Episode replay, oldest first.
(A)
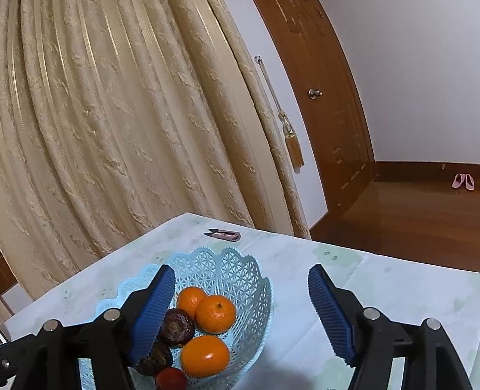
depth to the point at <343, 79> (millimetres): 1702
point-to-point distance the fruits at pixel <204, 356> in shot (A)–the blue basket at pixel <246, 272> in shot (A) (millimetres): 96
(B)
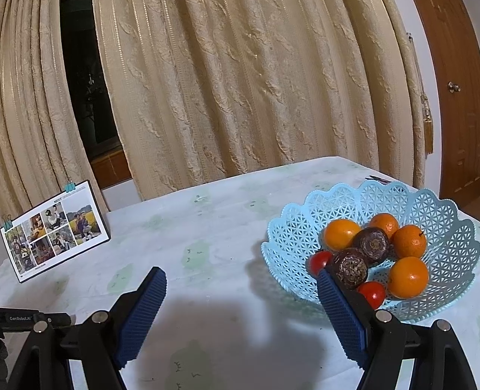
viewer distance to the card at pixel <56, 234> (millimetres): 388
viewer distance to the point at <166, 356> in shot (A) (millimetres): 164
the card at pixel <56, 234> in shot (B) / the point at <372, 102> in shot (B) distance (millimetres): 1111
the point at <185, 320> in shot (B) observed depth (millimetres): 203
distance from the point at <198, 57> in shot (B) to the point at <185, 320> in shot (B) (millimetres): 751
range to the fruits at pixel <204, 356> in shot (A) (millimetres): 146
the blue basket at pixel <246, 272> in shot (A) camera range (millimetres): 222
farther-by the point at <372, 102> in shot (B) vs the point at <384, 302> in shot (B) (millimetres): 607
